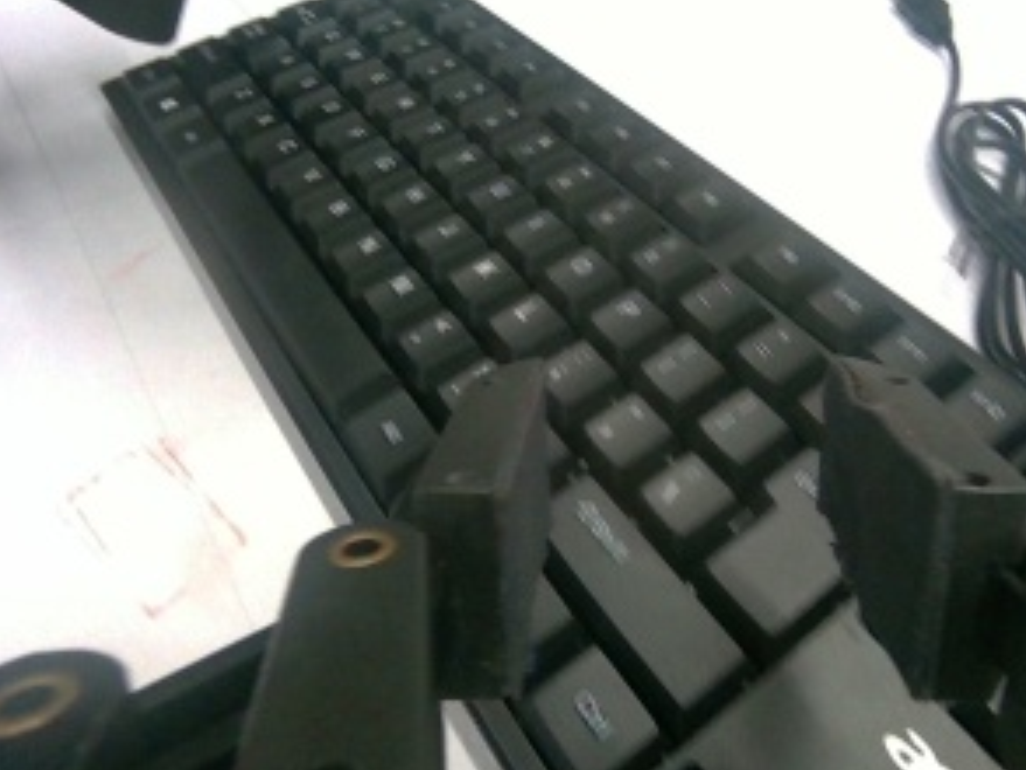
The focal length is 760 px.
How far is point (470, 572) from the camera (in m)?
0.08
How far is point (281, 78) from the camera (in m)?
0.25
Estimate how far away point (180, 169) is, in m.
0.23
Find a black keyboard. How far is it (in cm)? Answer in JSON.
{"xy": [446, 215], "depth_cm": 20.1}
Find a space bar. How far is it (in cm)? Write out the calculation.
Position in the image: (344, 369)
Edges: (252, 299), (308, 264)
Span in pixels = sqrt((308 - 252)^2 + (299 - 264)^2) = 66 px
Physical span ≈ 1.6 cm
Depth = focal length * physical span / span in pixels = 760 * 1.6 / 66 = 18.4 cm
